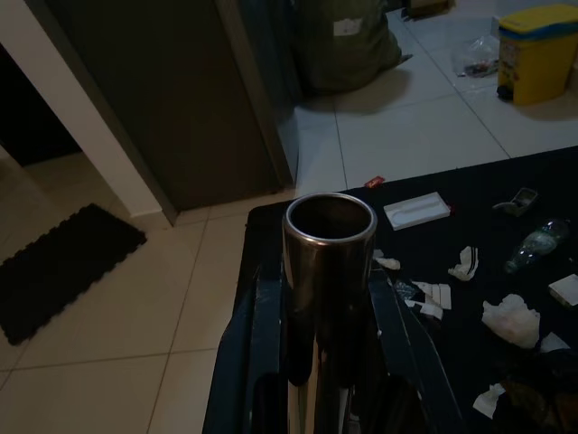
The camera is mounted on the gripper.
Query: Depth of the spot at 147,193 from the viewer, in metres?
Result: 1.128 m
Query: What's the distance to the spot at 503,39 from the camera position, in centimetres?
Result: 113.4 cm
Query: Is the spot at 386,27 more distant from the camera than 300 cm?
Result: No
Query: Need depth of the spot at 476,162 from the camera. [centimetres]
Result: 103.2 cm
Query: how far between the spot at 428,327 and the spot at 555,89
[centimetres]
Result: 95.2 cm
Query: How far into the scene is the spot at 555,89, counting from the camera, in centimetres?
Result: 114.1 cm
